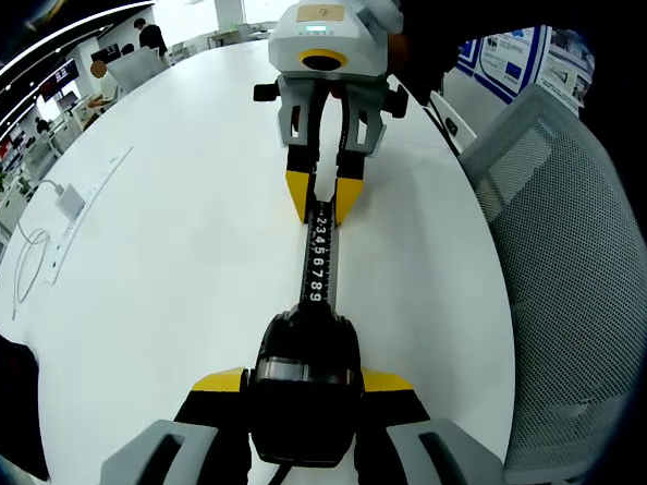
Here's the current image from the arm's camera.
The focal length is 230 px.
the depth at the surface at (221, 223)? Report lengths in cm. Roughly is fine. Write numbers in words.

twenty-one centimetres

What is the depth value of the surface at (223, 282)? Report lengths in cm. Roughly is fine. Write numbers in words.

eighteen centimetres

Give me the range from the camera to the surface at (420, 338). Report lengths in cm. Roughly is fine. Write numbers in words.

sixteen centimetres

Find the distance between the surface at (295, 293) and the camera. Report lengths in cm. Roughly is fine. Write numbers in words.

eighteen centimetres

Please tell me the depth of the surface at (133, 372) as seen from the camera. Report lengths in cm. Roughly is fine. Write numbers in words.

twelve centimetres

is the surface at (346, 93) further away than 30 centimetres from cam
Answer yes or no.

no

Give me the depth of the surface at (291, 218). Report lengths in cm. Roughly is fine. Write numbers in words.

twenty-two centimetres

